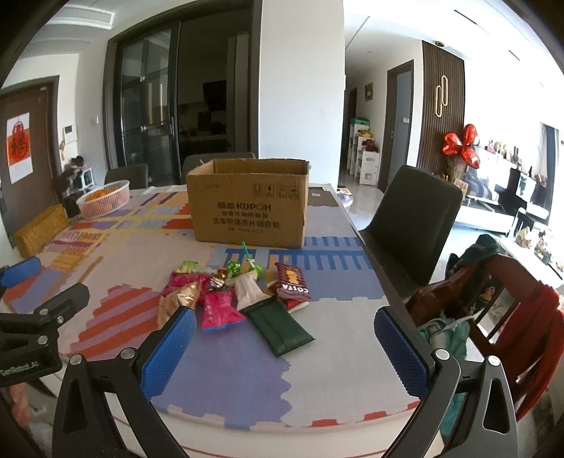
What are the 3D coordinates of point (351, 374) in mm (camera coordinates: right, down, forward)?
(74, 147, 202)

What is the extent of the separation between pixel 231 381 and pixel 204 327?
0.073 m

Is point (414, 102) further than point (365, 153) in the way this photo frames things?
No

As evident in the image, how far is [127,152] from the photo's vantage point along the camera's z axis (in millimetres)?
1546

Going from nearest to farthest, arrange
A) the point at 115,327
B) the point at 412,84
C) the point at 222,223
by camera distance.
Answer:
the point at 115,327, the point at 222,223, the point at 412,84

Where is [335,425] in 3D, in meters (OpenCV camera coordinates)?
(0.049, 0.177, 0.151)

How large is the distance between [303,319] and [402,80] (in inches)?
143.77

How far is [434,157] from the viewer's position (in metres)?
1.973

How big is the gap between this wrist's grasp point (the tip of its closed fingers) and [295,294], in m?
0.157

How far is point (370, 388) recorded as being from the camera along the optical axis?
0.184 meters

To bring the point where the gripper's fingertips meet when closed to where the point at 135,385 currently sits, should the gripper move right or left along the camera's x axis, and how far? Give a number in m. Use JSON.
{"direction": "left", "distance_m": 0.047}

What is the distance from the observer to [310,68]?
111.2 cm

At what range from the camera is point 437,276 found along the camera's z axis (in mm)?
1372

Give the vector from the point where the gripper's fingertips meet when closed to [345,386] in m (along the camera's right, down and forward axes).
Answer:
(0.064, 0.118, 0.061)

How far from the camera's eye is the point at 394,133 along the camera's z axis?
287.2cm

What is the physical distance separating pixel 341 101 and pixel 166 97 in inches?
54.44

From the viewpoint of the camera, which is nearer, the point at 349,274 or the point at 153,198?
the point at 349,274

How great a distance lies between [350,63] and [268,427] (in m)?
4.668

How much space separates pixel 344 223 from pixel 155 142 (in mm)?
1822

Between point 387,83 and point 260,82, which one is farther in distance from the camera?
point 387,83

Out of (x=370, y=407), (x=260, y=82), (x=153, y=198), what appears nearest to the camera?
(x=370, y=407)

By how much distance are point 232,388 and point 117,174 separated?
46.99 inches

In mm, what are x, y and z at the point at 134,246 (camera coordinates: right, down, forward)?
(-351, 9, 418)

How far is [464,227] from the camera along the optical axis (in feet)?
7.337

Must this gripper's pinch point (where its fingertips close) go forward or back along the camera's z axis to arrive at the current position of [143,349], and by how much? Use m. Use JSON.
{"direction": "back", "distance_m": 0.067}

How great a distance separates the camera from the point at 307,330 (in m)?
0.260

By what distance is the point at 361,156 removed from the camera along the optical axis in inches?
132.96
